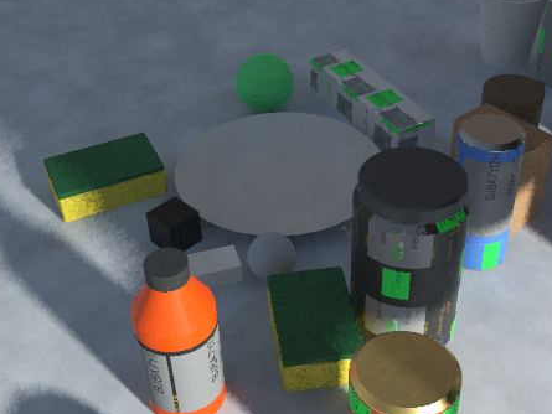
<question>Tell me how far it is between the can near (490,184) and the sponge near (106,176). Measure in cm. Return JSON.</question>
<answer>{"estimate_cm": 36.5}</answer>
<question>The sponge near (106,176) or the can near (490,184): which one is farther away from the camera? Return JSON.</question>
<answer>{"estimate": "sponge"}</answer>
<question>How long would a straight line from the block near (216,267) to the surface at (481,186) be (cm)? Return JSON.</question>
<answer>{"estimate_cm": 23.4}</answer>
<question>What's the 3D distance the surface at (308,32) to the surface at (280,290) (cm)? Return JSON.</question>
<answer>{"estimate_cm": 53.2}</answer>
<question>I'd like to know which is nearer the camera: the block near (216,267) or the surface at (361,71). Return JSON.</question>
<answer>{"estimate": "block near (216,267)"}</answer>
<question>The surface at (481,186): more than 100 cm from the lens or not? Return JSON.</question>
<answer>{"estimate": false}</answer>
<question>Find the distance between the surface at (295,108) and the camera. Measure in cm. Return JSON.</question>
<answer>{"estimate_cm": 94.1}</answer>
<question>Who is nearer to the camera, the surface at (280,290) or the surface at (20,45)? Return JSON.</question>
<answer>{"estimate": "surface at (280,290)"}</answer>
